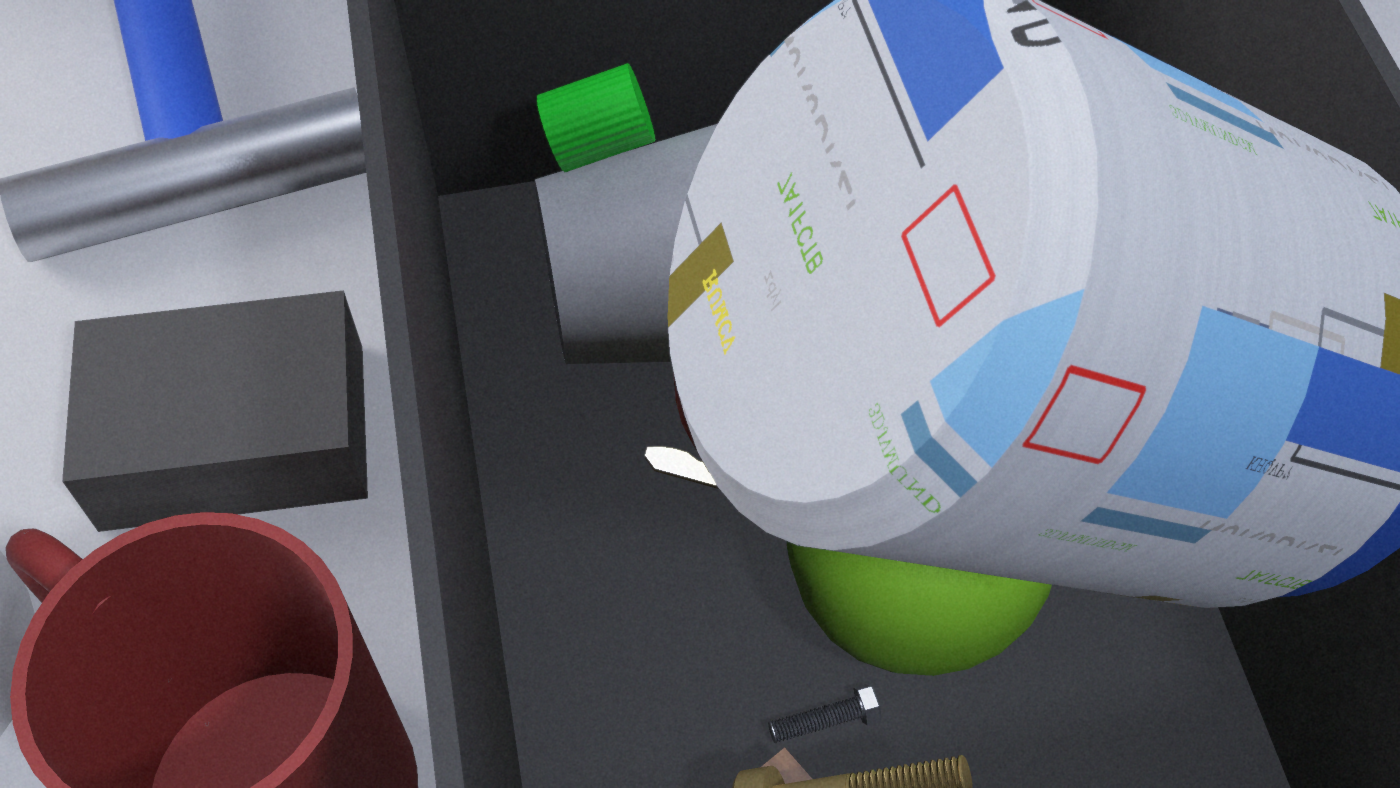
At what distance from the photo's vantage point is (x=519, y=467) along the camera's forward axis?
17.97 inches

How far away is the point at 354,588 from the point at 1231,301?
28.6 centimetres

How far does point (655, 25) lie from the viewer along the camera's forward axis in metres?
0.464

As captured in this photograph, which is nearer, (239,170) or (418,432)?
(418,432)

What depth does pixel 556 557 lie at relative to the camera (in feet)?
1.448

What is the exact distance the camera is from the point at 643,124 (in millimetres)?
425

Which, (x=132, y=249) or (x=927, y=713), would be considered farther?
(x=132, y=249)

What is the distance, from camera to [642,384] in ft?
1.545

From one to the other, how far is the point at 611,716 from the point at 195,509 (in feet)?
0.433

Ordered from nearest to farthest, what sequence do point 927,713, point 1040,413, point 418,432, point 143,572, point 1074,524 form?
point 1040,413 < point 1074,524 < point 418,432 < point 143,572 < point 927,713

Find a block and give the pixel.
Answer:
(216, 410)

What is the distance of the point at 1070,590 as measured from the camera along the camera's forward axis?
1.430 feet

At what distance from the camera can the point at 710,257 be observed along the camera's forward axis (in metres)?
0.251

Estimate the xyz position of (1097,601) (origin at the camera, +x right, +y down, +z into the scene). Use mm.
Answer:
(108, 56, 434)

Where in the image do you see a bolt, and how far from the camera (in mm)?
[829,715], 410 mm

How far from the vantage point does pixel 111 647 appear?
367mm

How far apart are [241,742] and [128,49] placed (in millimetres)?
238

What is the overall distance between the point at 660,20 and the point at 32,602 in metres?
0.239

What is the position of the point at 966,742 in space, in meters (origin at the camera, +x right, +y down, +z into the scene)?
(0.069, 0.090, 0.413)
